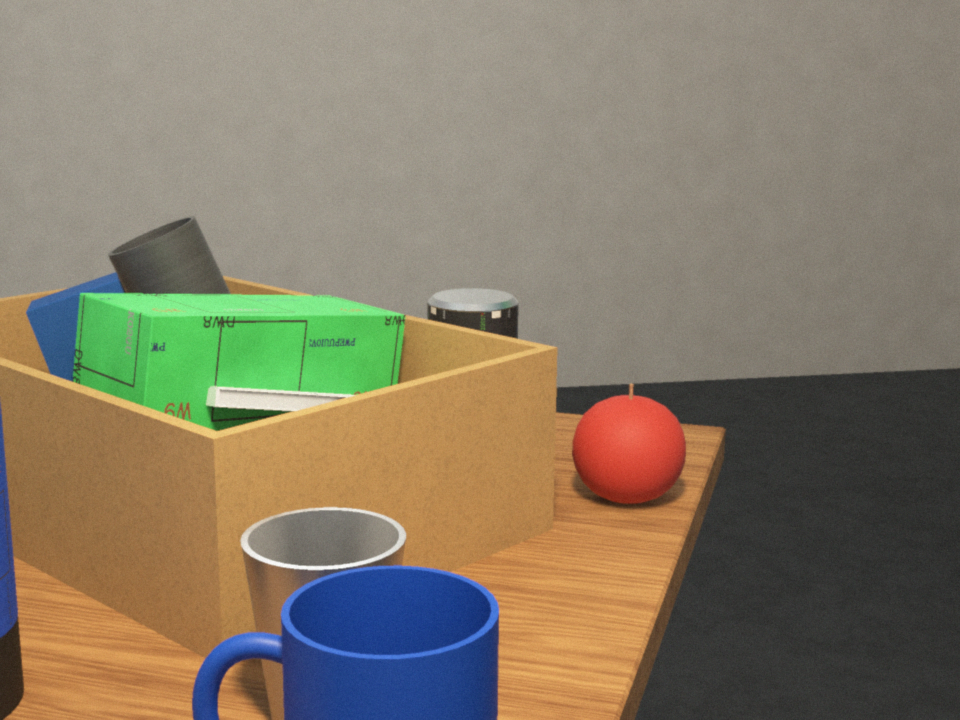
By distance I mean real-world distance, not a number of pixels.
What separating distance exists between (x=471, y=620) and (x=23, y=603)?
1.056ft

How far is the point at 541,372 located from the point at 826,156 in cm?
294.7

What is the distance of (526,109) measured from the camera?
3.361m

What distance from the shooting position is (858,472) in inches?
114.22

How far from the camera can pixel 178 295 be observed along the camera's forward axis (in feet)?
2.709

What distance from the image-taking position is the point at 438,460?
75.4cm

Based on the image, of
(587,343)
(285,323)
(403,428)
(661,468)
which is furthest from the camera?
(587,343)

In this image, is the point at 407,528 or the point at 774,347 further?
the point at 774,347

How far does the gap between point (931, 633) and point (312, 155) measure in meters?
1.879

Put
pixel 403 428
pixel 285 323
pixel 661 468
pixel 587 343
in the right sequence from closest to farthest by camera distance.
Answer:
pixel 403 428 → pixel 285 323 → pixel 661 468 → pixel 587 343

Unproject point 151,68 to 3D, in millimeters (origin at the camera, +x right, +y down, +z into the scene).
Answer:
(-784, -696, 3150)

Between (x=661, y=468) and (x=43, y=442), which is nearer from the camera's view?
(x=43, y=442)

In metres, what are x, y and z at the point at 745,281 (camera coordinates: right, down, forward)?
(0.725, -0.214, 3.601)

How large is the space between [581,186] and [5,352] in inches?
102.51

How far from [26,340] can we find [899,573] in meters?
1.817

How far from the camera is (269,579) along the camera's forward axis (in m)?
0.568

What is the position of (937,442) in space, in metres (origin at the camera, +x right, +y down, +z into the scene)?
(1.081, 0.195, 3.118)

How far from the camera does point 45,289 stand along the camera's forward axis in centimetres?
322.4

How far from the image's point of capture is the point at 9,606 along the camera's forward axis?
60.9 cm

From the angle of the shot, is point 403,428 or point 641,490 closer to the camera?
point 403,428

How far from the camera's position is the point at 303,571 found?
0.560 m

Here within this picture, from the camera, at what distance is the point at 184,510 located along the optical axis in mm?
659

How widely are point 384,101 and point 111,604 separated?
2.673 m
